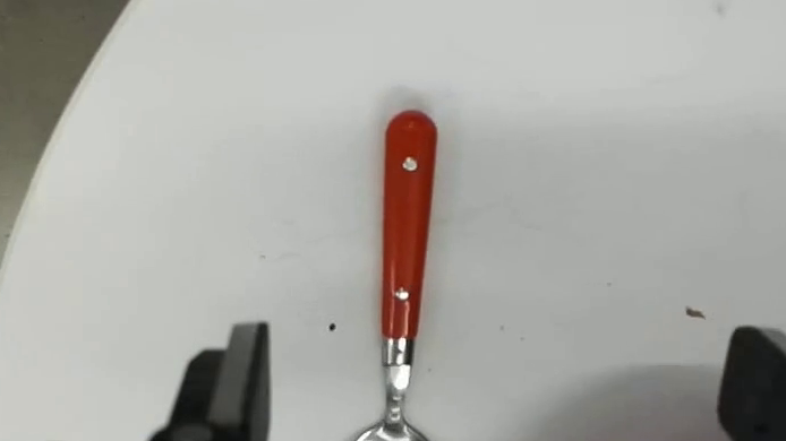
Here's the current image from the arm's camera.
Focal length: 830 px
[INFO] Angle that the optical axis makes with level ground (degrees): 67 deg
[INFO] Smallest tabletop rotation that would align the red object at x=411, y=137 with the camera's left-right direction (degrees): 90 deg
